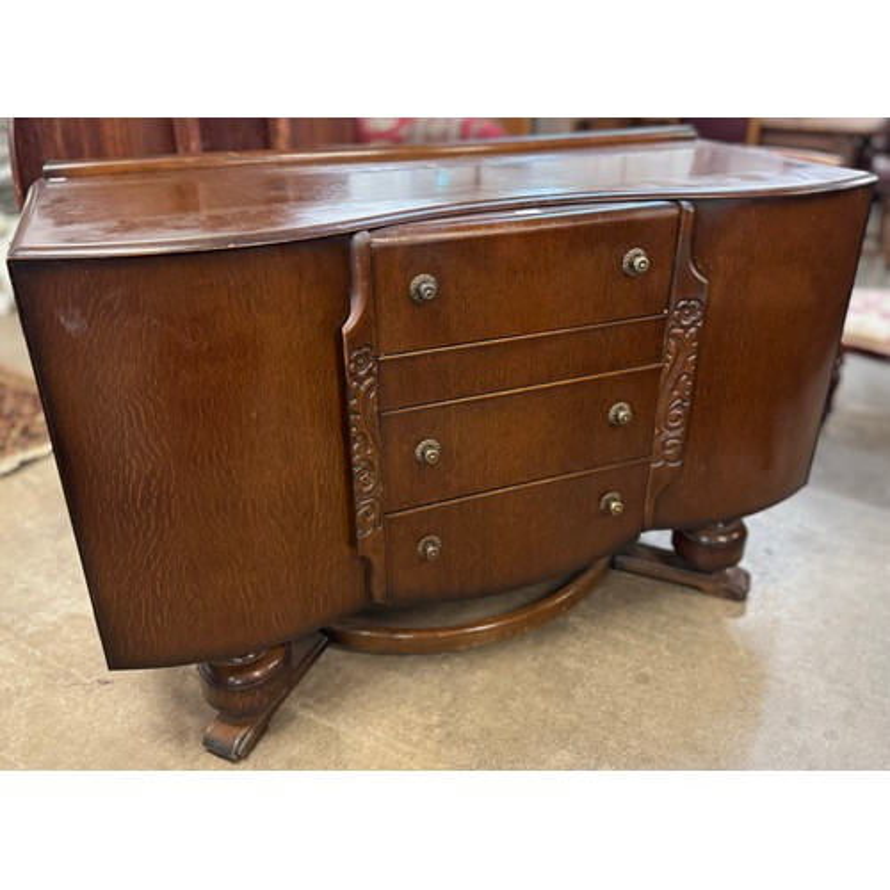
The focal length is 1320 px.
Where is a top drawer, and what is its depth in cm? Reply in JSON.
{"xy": [518, 273], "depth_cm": 210.7}
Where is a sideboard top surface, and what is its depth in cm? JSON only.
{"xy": [380, 189], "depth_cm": 222.7}
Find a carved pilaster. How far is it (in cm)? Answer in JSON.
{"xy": [365, 417], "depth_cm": 211.0}
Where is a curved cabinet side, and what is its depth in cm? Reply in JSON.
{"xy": [200, 442], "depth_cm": 202.6}
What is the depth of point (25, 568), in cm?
282.9
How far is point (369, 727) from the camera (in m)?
2.390
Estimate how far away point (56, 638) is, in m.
2.613
